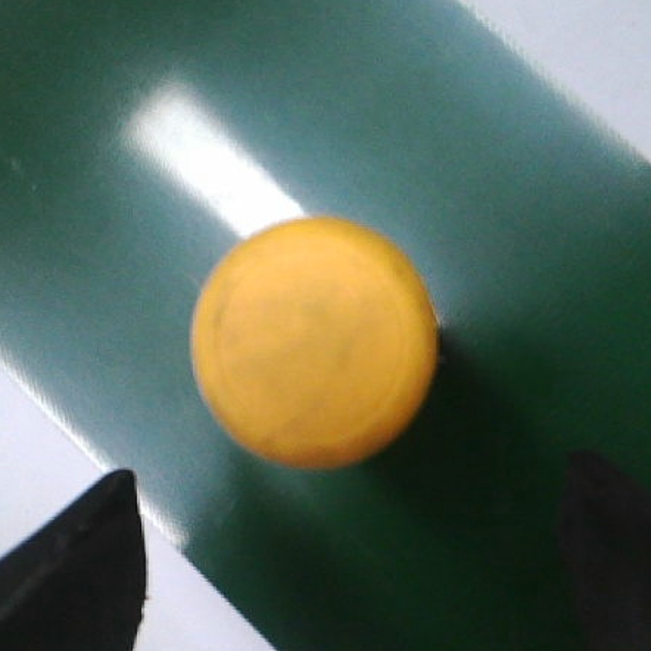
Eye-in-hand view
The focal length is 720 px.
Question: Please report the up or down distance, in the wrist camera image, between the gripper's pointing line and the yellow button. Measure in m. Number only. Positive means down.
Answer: -0.03

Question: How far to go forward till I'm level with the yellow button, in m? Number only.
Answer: 0.01

